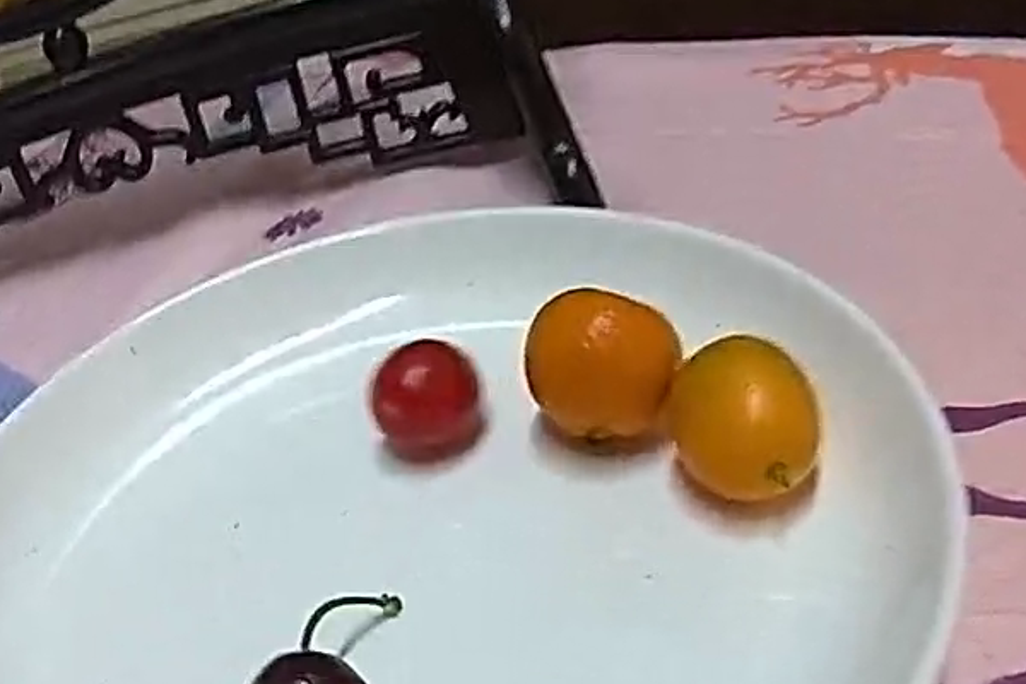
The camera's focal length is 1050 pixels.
Is a gripper opening of 0.068 metres too small to fit around the red tomato at pixel (424, 389)? Format: JSON
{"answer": false}

With the white plate at pixel (197, 481) as the goal, is the required motion of the red tomato at pixel (424, 389) to the left or to the right in the image? Format: JSON
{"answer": "left"}

